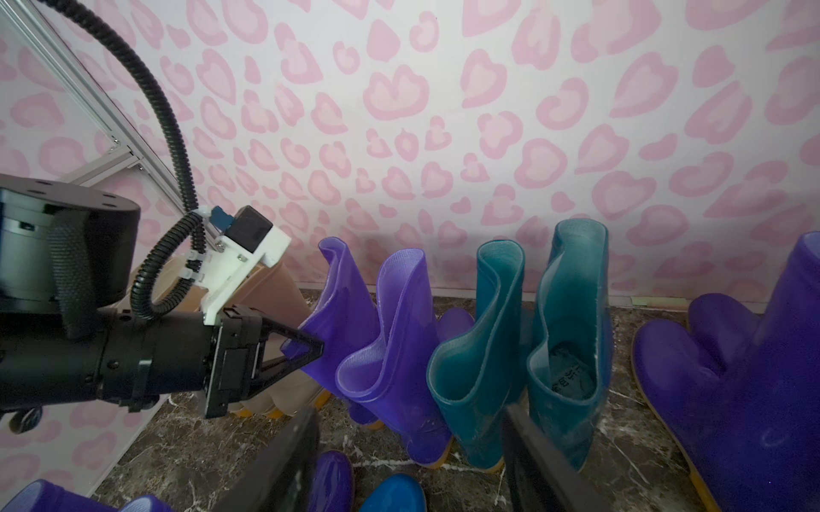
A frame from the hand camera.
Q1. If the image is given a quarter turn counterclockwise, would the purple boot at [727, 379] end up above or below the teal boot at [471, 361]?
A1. above

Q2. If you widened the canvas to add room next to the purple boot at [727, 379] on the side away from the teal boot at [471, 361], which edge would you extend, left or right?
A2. right

